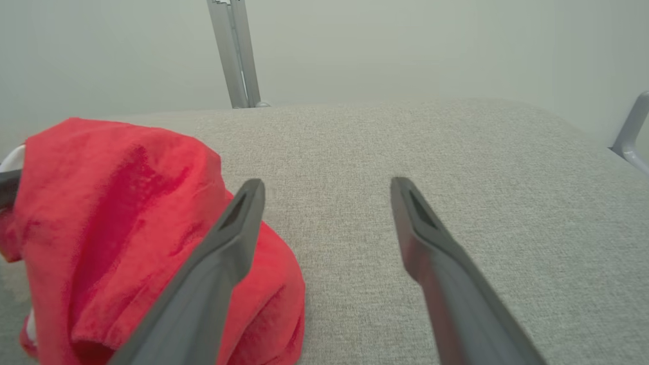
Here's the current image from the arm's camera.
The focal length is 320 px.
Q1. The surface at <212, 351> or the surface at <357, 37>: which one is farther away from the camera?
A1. surface at <357, 37>

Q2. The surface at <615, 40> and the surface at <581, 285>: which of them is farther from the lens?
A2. surface at <615, 40>

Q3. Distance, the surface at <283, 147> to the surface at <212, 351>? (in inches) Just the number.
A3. 11

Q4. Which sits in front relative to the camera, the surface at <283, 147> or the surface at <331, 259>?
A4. surface at <331, 259>

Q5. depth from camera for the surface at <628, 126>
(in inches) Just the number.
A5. 31

